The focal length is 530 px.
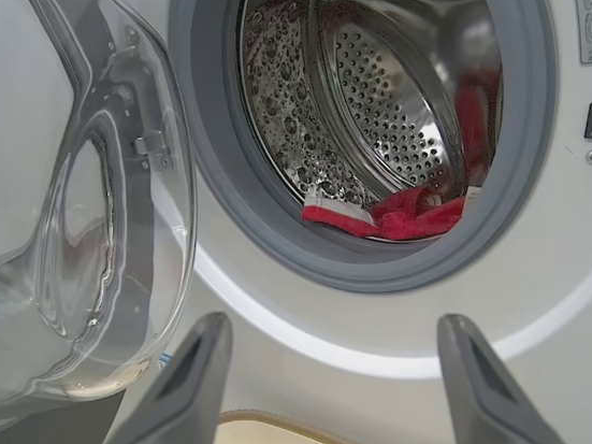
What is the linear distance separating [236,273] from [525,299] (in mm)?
273

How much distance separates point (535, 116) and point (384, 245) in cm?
19.1

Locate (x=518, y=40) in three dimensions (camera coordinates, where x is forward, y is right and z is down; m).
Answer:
(0.302, 0.123, -0.101)

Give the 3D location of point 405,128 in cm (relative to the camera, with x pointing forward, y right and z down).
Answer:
(75.6, 15.1, -13.0)

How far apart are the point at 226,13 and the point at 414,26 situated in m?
0.322

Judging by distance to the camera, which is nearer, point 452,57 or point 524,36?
point 524,36

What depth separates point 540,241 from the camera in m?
0.344

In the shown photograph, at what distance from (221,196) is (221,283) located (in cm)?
9.4

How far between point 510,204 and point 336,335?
0.209 meters

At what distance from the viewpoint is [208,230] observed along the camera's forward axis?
52.0cm

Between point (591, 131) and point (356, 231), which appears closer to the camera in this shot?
point (591, 131)

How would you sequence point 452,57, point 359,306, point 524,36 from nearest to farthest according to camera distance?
1. point 524,36
2. point 359,306
3. point 452,57

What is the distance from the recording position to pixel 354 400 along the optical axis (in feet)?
1.571

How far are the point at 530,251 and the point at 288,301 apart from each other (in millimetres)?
231

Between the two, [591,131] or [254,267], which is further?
[254,267]

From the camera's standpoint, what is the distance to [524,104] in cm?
31.2

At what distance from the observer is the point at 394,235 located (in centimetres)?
49.0

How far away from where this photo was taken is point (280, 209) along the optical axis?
0.506 metres

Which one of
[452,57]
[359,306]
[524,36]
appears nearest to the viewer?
[524,36]

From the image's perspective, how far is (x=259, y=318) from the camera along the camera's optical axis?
20.32 inches

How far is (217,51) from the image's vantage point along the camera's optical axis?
1.568ft

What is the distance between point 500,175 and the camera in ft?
1.109

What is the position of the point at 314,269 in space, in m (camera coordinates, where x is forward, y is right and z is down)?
(0.468, 0.015, 0.042)
